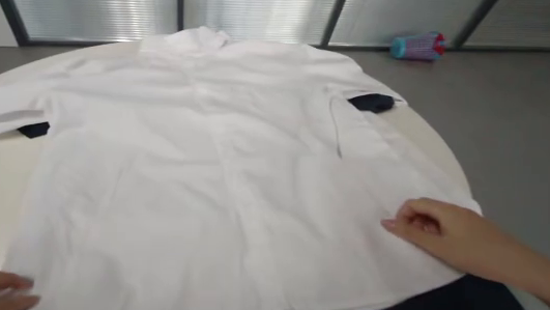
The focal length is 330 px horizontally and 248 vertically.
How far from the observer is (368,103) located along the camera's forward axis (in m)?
0.600

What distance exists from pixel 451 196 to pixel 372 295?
0.204 meters

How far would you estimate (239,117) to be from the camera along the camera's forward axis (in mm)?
491

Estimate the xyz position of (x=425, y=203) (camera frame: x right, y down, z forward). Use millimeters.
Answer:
(152, 60, 402)

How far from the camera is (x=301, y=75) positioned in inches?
24.12

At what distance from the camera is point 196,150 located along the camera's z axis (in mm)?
437

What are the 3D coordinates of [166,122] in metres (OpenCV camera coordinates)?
(-0.156, -0.060, 0.453)

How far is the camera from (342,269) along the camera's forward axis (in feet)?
1.157

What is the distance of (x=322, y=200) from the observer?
0.411 m

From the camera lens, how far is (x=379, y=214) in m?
0.413

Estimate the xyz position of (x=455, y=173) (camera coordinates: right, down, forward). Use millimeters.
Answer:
(237, 25, 518)

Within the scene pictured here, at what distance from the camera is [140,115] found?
0.449m

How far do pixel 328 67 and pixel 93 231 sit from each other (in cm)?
54.6

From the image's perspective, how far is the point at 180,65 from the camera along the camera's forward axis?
0.569 meters
